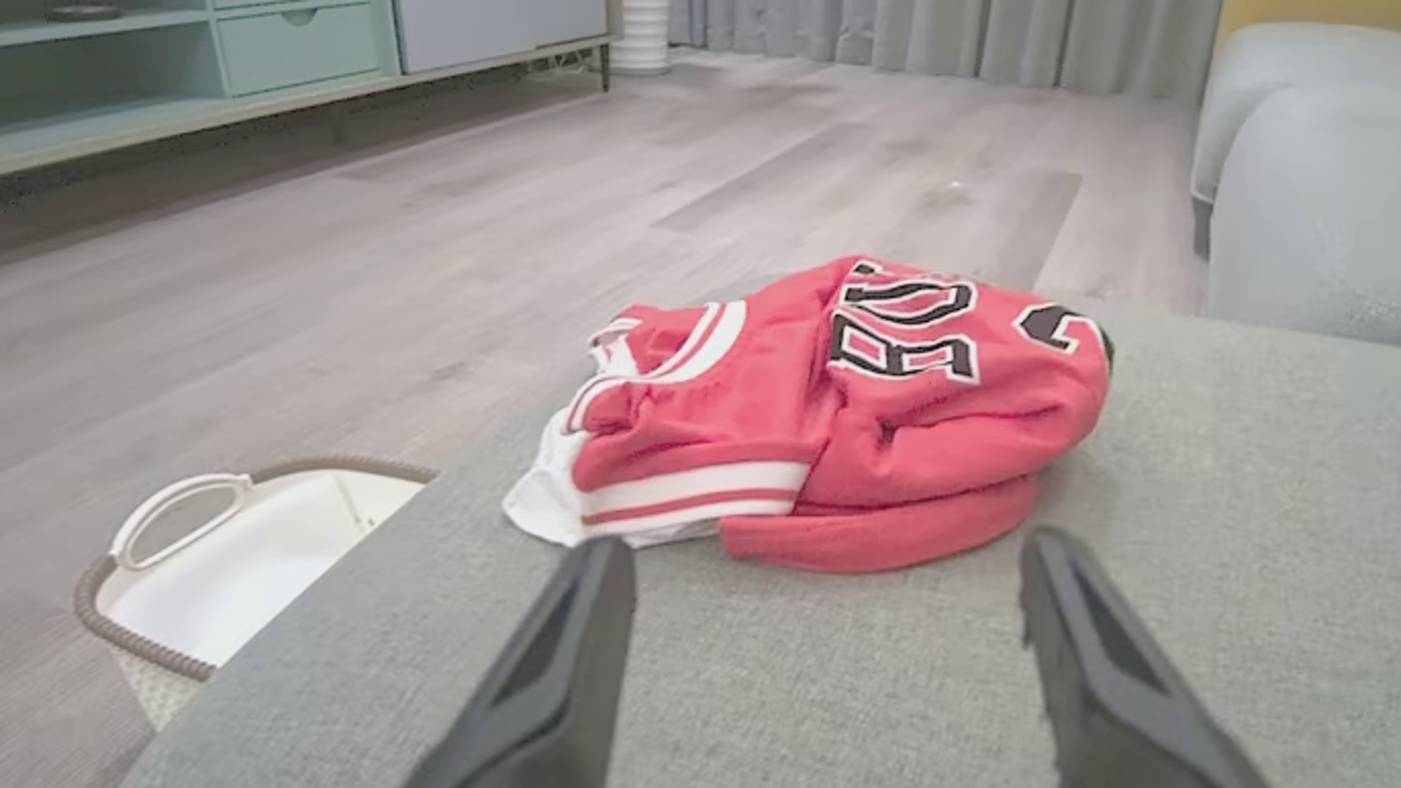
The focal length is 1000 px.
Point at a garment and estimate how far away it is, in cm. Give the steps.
Location: (834, 415)
Endpoints: (582, 388), (1082, 437)
Apparent span = √((1082 - 582)² + (437 - 388)²) = 502 px
True span ≈ 16.4 cm
Depth = focal length × true span / apparent span = 1000 × 16.4 / 502 = 32.7 cm
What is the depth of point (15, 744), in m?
0.712
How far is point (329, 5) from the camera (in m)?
2.009
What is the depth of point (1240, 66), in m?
2.035
